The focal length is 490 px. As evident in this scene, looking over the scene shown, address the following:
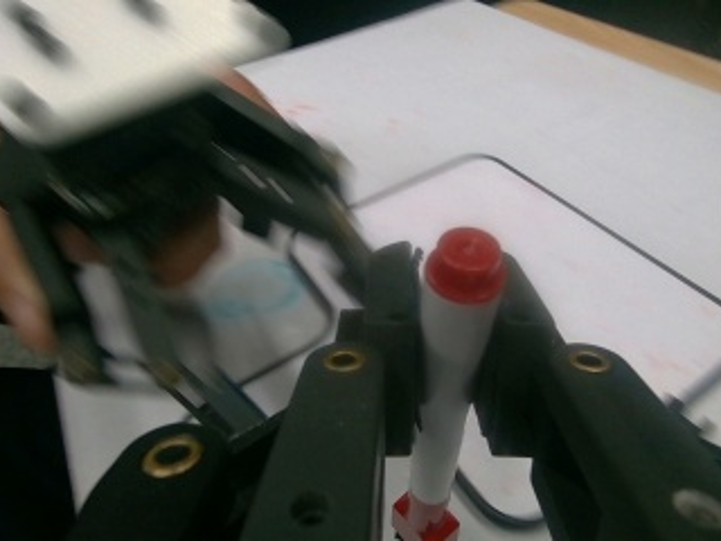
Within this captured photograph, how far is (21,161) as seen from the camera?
15.2cm

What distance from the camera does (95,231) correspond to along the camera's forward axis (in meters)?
0.14

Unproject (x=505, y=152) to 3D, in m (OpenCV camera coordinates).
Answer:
(0.104, -0.085, 0.343)

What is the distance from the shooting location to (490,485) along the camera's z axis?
0.602 ft

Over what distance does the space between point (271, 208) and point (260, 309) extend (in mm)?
102

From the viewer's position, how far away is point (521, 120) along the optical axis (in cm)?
37.2

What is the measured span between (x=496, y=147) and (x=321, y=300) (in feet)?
0.60

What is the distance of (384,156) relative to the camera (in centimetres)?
35.6

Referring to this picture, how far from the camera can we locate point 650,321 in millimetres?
227

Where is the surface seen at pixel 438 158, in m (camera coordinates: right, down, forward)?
(0.056, -0.079, 0.346)

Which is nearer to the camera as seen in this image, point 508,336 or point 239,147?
point 508,336

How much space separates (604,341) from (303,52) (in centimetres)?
42.0

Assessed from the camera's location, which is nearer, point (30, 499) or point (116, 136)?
point (116, 136)

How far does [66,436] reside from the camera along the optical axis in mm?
223

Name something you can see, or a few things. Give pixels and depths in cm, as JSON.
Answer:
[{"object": "red cap", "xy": [458, 296], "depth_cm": 7.3}]

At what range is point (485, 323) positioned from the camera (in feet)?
0.25

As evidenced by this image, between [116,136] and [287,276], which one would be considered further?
[287,276]

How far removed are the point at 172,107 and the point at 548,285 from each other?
0.19 m
